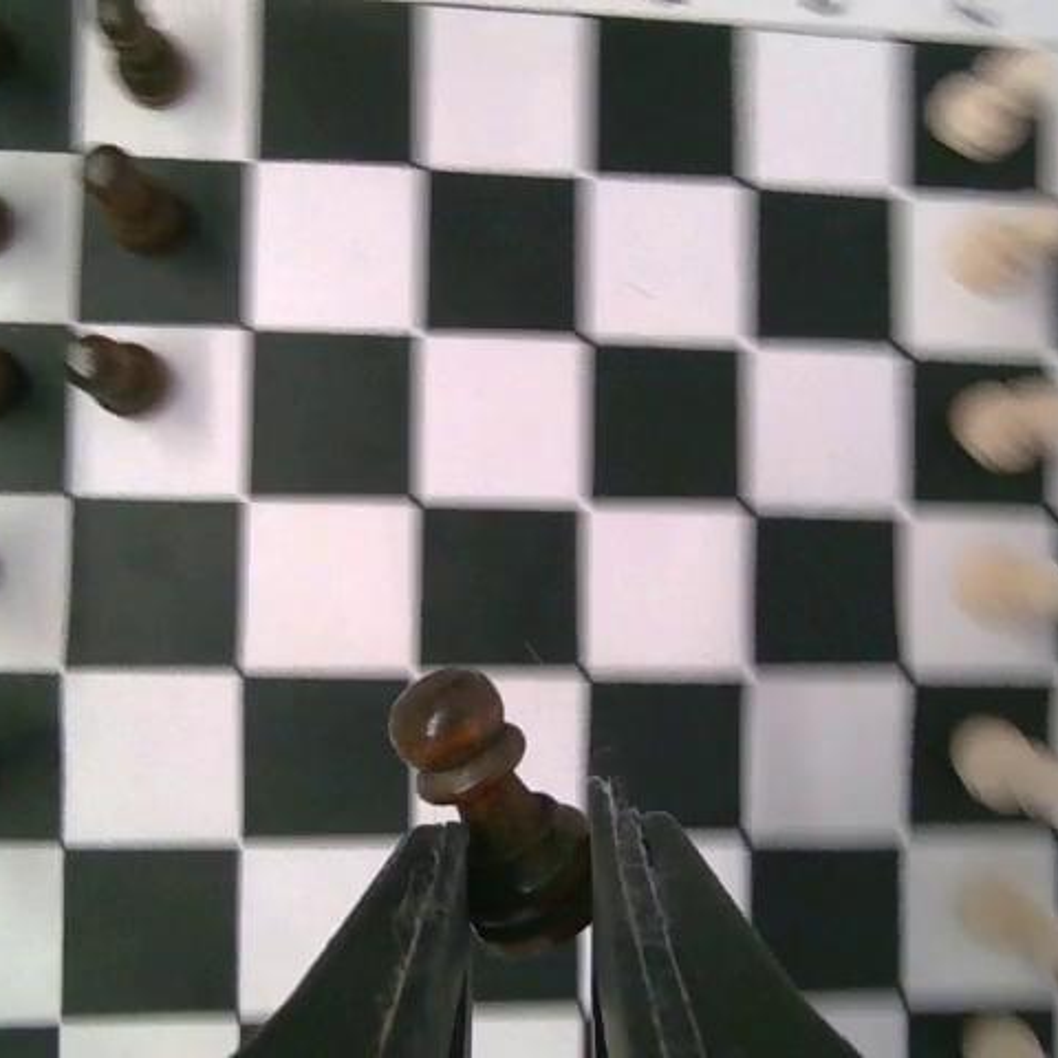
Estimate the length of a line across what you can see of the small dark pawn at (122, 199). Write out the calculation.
Real size ≈ 2.5 cm
Endpoints: (84, 169), (177, 243)
Size in the image = √((177 - 84)² + (243 - 169)²) = 119 px
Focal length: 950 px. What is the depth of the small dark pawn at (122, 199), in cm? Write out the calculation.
Distance = focal length · real size / size in the image = 950 · 2.5 / 119 = 20.0 cm
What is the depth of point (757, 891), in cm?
21.1
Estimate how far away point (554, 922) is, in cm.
9.0
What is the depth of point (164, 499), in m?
0.20
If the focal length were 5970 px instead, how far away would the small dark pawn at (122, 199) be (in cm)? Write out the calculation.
Distance = focal length · real size / size in the image = 5970 · 2.5 / 119 = 125.4 cm
